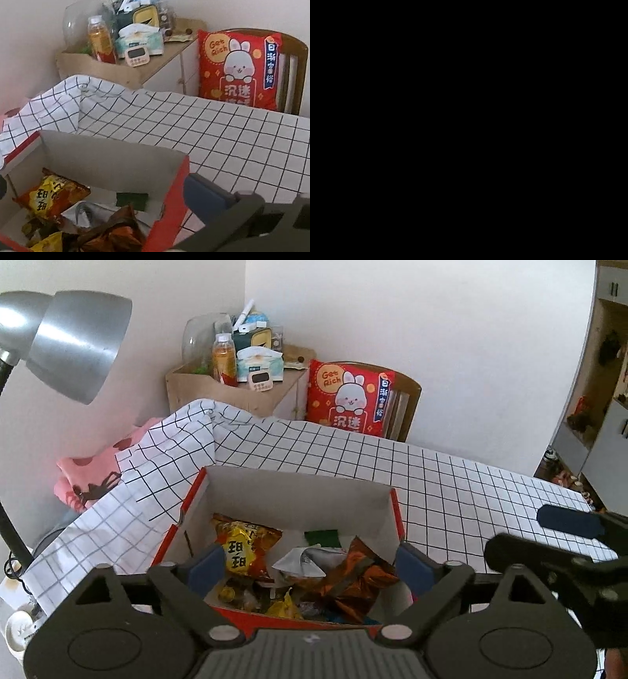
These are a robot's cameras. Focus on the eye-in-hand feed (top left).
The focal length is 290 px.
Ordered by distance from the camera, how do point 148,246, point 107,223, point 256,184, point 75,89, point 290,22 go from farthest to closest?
point 290,22
point 75,89
point 256,184
point 107,223
point 148,246

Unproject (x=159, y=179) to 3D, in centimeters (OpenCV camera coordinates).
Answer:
(0.7, 8.3, 44.0)

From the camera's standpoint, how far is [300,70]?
1046mm

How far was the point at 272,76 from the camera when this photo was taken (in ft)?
3.60

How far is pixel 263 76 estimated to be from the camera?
1.09 meters

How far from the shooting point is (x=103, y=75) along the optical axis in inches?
33.90

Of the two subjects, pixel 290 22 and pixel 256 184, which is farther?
pixel 290 22

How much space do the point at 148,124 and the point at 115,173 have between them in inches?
8.81

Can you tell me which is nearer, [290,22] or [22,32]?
[22,32]

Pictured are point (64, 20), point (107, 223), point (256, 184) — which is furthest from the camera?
point (64, 20)

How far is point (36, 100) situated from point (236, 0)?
36.06 inches

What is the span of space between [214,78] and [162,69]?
329mm

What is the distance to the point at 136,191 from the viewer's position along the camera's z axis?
1.555 feet

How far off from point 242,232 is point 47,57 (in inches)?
38.20

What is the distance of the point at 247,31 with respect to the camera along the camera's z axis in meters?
1.12

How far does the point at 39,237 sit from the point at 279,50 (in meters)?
1.08

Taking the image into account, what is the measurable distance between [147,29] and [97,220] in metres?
0.76

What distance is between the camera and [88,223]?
0.36 metres

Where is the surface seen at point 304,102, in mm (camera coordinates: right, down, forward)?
(698, -94, 1193)

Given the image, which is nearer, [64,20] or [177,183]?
[177,183]

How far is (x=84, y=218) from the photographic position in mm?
358

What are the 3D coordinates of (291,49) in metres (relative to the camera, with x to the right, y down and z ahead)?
(0.569, -0.293, 1.043)

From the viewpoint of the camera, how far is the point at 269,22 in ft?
3.60
